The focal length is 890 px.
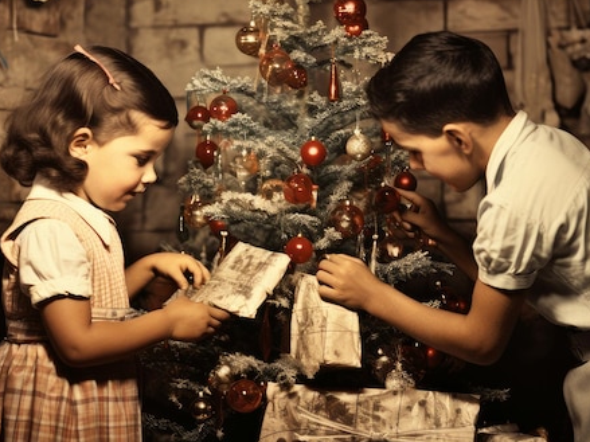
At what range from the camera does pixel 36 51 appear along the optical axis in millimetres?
3057

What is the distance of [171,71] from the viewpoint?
3.50 m

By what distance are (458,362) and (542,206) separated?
733 millimetres

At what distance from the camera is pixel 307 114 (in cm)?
253

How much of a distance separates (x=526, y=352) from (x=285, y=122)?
56.0 inches

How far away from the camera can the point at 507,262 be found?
6.38 ft

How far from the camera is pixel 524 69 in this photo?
3258 mm

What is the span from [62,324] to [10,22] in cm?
138

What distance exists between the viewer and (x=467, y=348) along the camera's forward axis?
2049 mm

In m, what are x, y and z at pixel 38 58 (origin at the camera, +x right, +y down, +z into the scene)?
(-0.87, -0.55, 3.06)

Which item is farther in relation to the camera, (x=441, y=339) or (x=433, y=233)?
(x=433, y=233)

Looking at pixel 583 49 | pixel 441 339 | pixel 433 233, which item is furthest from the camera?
pixel 583 49

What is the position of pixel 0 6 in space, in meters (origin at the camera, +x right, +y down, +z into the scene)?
(-0.95, -0.70, 2.93)

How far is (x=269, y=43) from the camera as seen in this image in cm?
260

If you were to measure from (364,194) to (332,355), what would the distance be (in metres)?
0.51

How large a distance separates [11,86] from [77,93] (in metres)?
0.88

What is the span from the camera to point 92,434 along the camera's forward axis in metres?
2.12

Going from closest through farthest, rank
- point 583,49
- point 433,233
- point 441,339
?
point 441,339
point 433,233
point 583,49

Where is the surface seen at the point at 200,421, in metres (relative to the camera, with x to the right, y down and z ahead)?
(-0.28, 0.60, 2.71)

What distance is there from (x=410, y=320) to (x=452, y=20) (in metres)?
1.63

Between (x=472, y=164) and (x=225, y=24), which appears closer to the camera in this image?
(x=472, y=164)

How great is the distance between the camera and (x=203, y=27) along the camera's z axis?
11.5 feet
